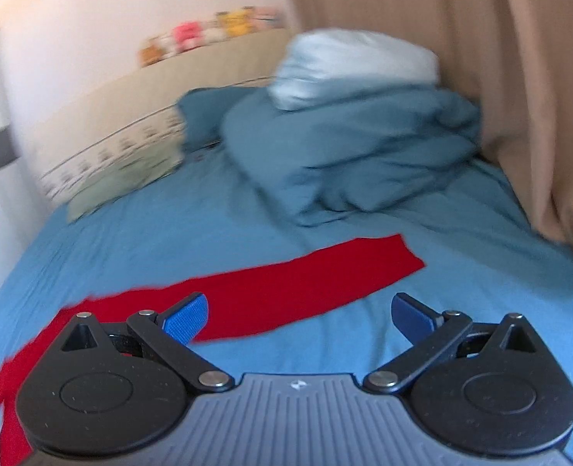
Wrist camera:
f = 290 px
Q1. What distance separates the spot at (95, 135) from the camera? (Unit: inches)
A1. That's 50.7 in.

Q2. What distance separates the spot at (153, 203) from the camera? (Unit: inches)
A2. About 39.9 in from the camera.

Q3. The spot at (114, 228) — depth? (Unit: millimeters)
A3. 943 mm.

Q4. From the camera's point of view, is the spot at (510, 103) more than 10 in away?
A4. Yep

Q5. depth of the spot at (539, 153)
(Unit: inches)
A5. About 12.1 in.

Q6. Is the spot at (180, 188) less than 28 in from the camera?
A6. Nope

